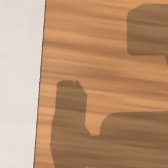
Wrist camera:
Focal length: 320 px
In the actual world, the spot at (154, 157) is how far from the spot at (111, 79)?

2.1 in

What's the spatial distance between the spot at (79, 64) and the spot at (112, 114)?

1.4 in

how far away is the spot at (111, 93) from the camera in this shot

7.4 in

